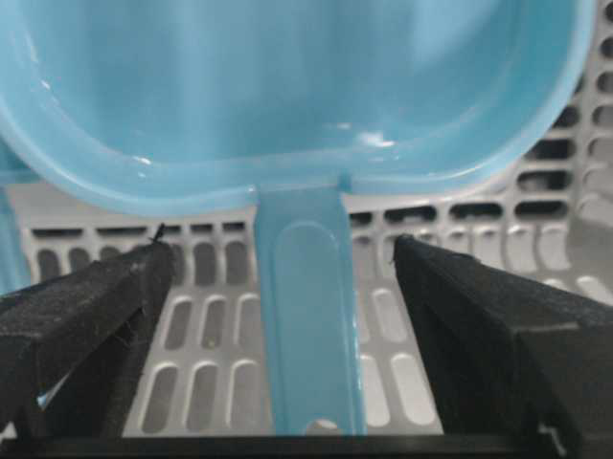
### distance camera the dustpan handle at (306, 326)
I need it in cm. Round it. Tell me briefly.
16 centimetres from the camera.

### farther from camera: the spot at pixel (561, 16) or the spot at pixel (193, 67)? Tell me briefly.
The spot at pixel (193, 67) sits farther back.

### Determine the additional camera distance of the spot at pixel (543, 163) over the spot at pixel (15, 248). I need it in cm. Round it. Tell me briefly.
By about 6 centimetres.

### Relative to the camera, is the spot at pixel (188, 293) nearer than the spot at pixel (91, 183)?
No

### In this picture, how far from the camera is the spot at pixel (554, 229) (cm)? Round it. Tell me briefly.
Somewhere near 27 centimetres.

